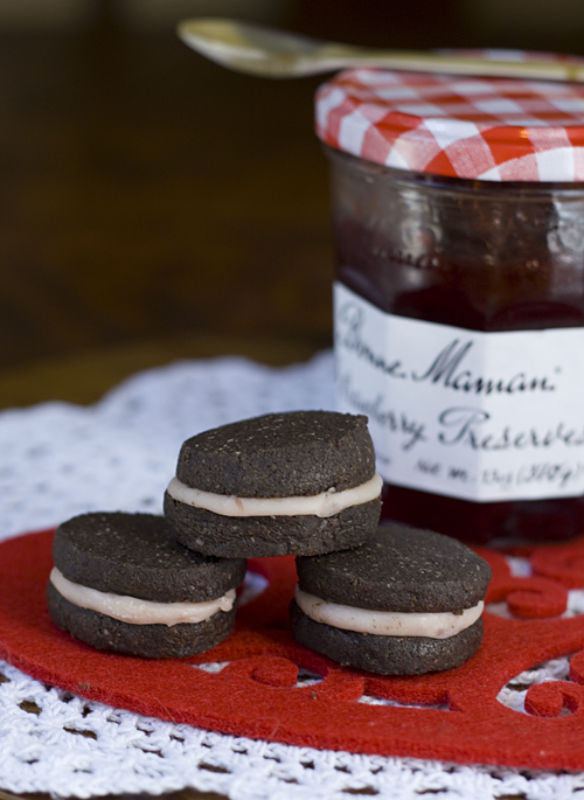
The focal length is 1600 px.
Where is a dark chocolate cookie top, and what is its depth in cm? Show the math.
Location: (279, 456)
Opposite edges: (176, 467), (373, 449)
Apparent span = sqrt((373 - 176)^2 + (467 - 449)^2) = 198 px
Real span ≈ 3.9 cm
Depth = focal length * real span / apparent span = 1600 * 3.9 / 198 = 31.5 cm
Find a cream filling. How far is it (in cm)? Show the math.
Location: (277, 505)
Opposite edges: (174, 498), (380, 493)
Apparent span = sqrt((380 - 174)^2 + (498 - 493)^2) = 206 px
Real span ≈ 4.1 cm
Depth = focal length * real span / apparent span = 1600 * 4.1 / 206 = 31.8 cm
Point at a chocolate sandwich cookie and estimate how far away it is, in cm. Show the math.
Location: (277, 486)
Opposite edges: (165, 502), (375, 474)
Apparent span = sqrt((375 - 165)^2 + (502 - 474)^2) = 212 px
Real span ≈ 4.2 cm
Depth = focal length * real span / apparent span = 1600 * 4.2 / 212 = 31.7 cm
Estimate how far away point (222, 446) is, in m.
0.321
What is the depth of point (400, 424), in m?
0.384
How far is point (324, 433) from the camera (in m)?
0.324
